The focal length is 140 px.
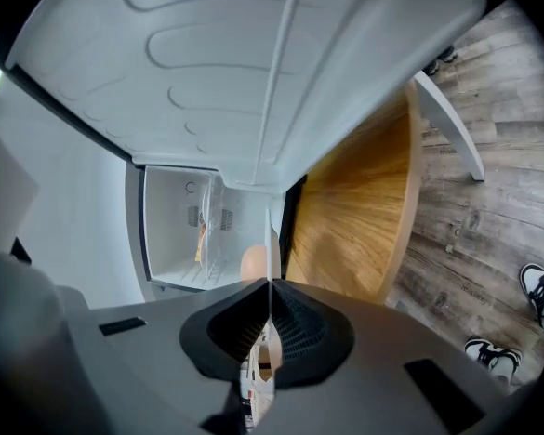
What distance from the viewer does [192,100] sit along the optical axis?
0.119 m

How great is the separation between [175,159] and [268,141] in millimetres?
209

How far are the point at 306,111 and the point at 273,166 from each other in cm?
14.7

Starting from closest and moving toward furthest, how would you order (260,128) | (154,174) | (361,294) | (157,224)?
(361,294) < (260,128) < (154,174) < (157,224)

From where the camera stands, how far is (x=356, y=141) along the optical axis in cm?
17.6

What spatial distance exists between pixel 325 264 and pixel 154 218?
0.506m

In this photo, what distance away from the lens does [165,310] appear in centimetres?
5.4

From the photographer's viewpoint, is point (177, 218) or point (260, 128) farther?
point (177, 218)

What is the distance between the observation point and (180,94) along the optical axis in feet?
0.348

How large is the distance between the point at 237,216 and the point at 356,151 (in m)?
0.496

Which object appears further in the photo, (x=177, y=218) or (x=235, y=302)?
(x=177, y=218)

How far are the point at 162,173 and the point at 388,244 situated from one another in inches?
22.18

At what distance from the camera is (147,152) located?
226 millimetres

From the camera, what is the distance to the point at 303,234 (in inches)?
13.63

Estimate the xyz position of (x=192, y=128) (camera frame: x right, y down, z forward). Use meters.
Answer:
(-0.118, -0.132, 0.171)

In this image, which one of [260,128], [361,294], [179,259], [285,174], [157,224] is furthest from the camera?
[179,259]

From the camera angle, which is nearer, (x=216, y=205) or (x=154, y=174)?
(x=154, y=174)

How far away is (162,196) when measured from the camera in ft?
1.326

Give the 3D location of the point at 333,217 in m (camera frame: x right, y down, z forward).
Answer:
(0.104, 0.000, 0.227)

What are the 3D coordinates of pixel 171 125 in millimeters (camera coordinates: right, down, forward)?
(-150, -135, 159)

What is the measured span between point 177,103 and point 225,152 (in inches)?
4.99

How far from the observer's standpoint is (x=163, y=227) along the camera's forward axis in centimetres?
43.4

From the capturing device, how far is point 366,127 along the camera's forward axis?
0.502 feet
